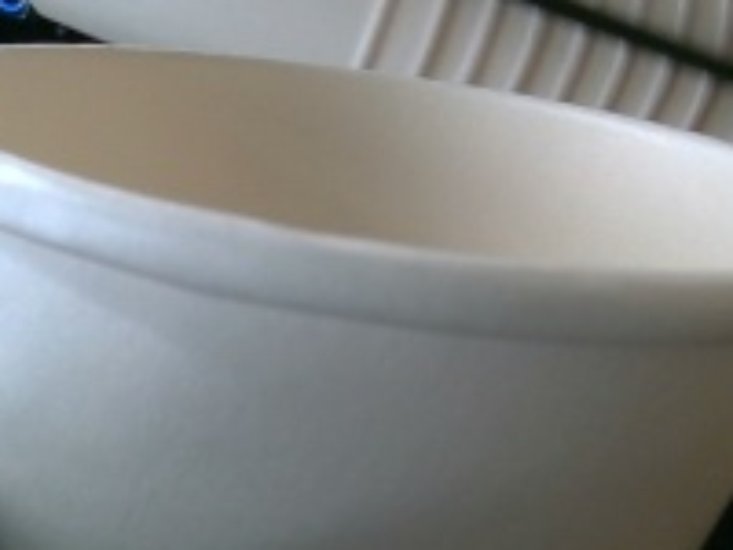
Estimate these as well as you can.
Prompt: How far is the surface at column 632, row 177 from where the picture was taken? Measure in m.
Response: Approximately 0.104 m

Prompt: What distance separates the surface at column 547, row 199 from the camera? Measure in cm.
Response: Approximately 11.0 cm

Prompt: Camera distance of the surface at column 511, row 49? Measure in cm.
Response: Approximately 22.2 cm

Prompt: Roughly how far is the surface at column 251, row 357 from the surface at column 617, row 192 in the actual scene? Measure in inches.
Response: Approximately 2.8 in

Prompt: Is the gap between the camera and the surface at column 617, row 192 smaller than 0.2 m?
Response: Yep

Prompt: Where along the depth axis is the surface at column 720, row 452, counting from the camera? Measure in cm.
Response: Approximately 6.0 cm

